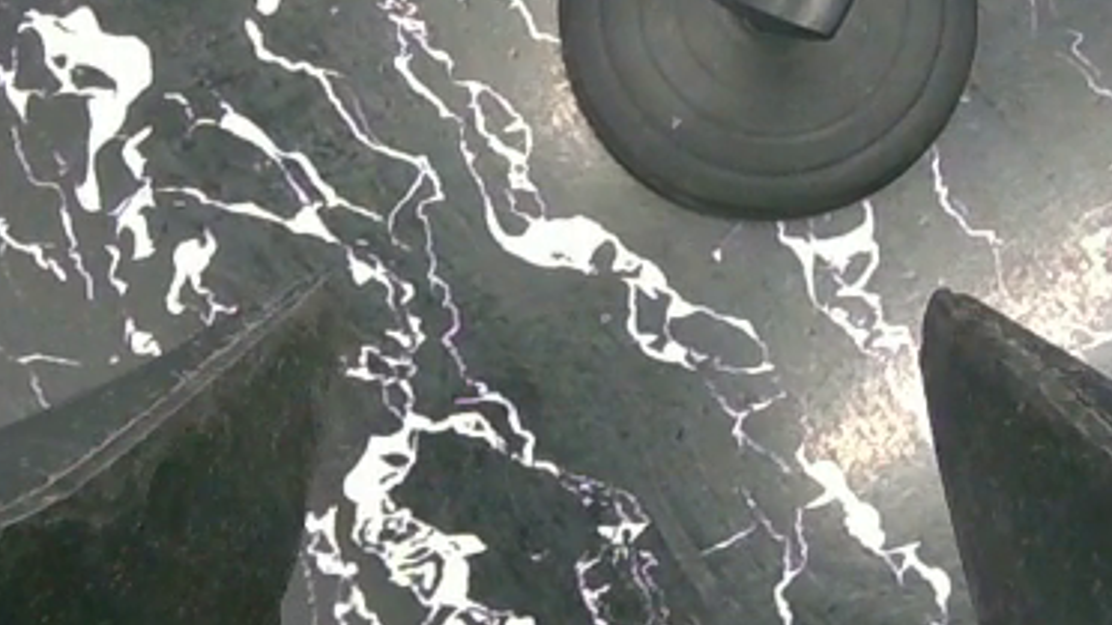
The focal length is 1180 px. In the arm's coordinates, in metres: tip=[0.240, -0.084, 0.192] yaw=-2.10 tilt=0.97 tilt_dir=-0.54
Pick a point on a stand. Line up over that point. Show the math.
Stand: at (766, 61)
Where the gripper would land: (624, 298)
Error right in the picture ≈ 0.039 m
Error up in the picture ≈ 0.066 m
Picture right, in the arm's axes = (cos(yaw), sin(yaw)) = (cos(-2.10), sin(-2.10)) = (-0.505, -0.863)
Picture up, in the arm's axes = (-sin(yaw), cos(yaw)) = (0.863, -0.505)
Move = error right × picture right + error up × picture up = 0.039 × (-0.505, -0.863) + 0.066 × (0.863, -0.505) = (0.037, -0.067) m
Goal = tip + move = (0.240, -0.084) + (0.037, -0.067) = (0.277, -0.151) m
Length of the move = √(0.037² + (-0.067)²) = 0.077 m
Lined up before moving (within 0.02 m)? 0.077 ≥ 0.02, so no
